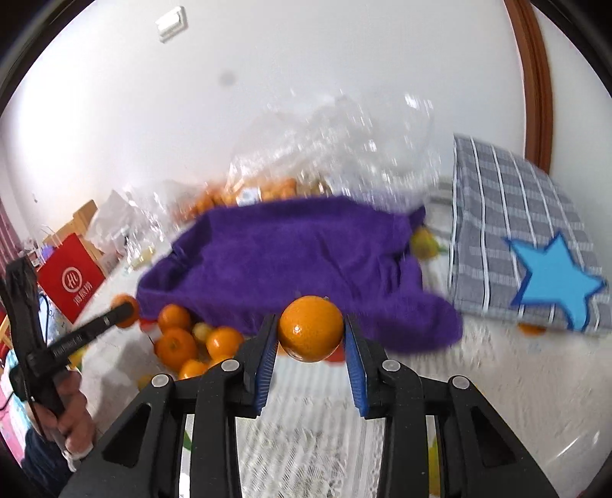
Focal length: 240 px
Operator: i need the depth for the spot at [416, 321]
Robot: Looks like 16.2cm.
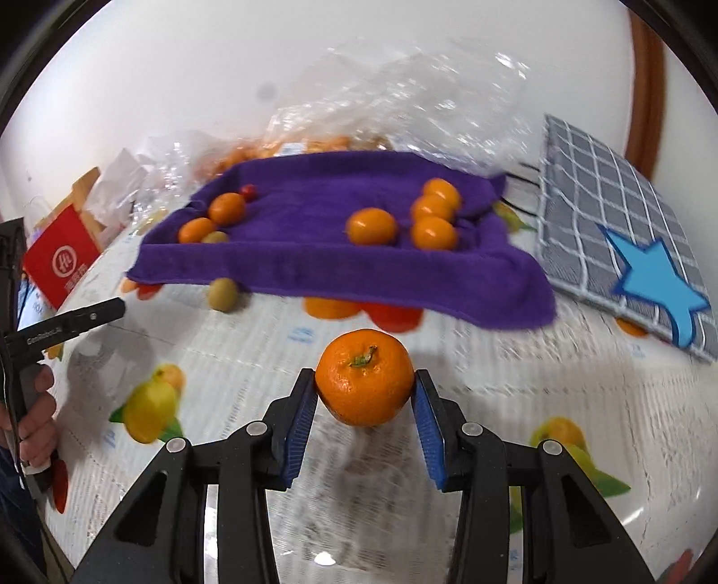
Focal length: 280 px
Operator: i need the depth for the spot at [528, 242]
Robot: Looks like 22.1cm.
